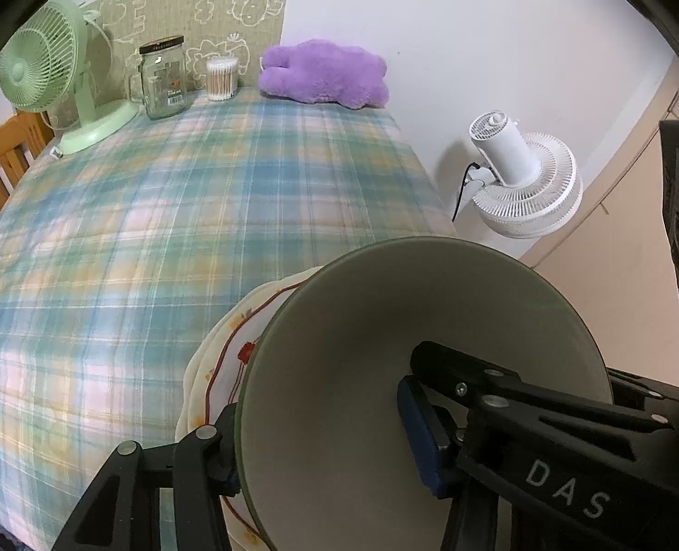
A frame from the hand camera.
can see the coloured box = No.
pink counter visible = No.
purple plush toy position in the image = (325,74)
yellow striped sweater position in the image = Not found.
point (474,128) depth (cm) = 47
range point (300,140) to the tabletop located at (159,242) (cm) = 22
